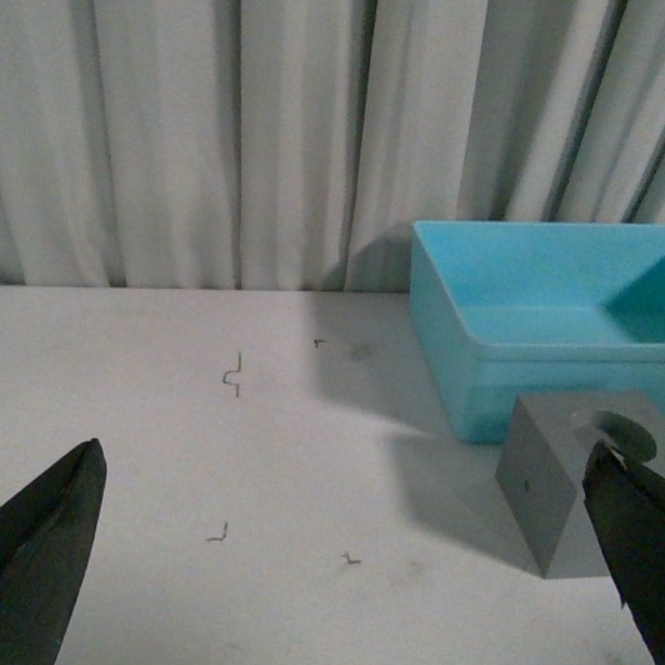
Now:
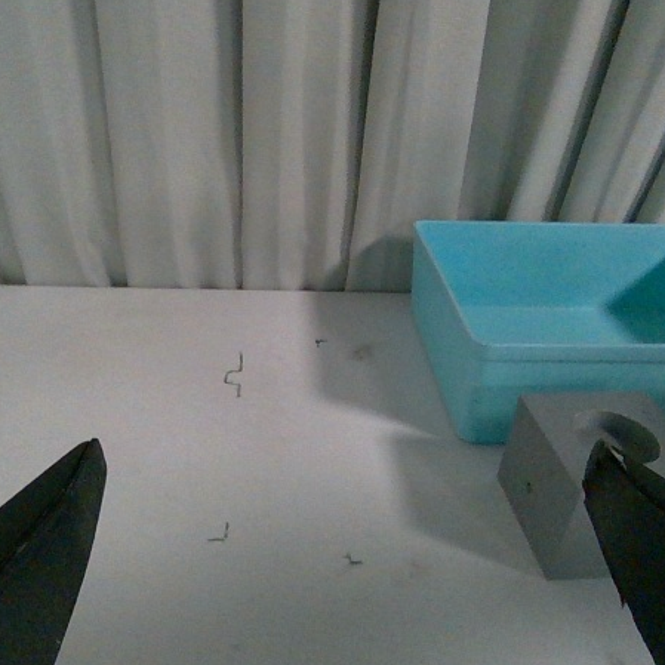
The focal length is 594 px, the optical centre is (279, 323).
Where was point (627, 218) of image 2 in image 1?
[625, 218]
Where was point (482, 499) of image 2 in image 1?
[480, 499]
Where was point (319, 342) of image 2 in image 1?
[317, 343]
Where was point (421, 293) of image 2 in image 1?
[419, 294]
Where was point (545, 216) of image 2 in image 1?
[543, 217]
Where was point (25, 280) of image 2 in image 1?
[24, 281]
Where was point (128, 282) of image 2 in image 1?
[126, 282]
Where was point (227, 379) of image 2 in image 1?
[226, 380]
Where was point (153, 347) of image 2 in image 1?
[152, 347]
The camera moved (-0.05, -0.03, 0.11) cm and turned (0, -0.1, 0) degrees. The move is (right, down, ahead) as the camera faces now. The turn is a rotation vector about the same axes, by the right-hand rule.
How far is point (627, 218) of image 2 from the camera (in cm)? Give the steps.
Same point in image 1: (625, 218)
Lens distortion: small
Corrected for the turn = (625, 218) rotated by (0, 0.1, 0) degrees = (626, 218)
Shift in x = 626 - 627 = -1 px, too small to triangulate
Depth: about 64.4 cm
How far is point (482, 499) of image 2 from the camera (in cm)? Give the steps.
Same point in image 1: (480, 499)
Lens distortion: small
Corrected for the turn = (480, 499) rotated by (0, 0.1, 0) degrees = (481, 499)
Shift in x = 481 - 482 = -1 px, too small to triangulate
Depth: about 43.0 cm
